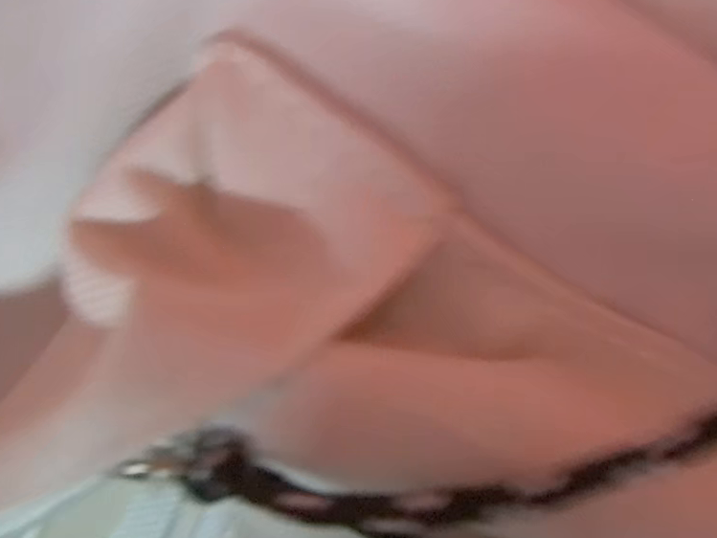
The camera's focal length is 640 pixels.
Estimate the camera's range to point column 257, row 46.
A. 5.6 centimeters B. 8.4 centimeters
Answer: B
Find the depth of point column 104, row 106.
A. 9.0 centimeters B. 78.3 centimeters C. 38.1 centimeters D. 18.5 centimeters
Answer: A
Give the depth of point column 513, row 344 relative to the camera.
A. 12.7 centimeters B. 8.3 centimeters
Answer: B
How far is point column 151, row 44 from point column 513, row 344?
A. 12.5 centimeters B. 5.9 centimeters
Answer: B
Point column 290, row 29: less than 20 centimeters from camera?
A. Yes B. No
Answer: A
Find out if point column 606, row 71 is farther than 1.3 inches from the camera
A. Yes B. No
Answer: A
